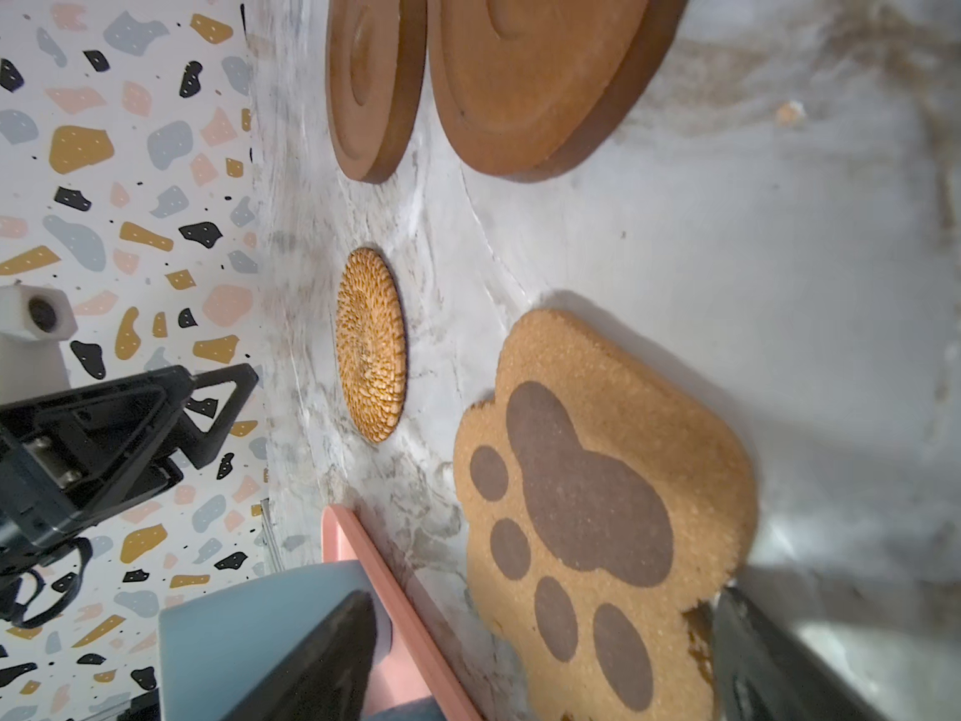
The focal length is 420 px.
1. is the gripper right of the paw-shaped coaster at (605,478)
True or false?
False.
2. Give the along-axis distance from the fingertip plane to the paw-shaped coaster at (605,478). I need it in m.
0.028 m.
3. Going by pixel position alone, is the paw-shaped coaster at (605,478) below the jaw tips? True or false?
False.
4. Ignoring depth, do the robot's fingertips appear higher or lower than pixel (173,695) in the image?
Higher.
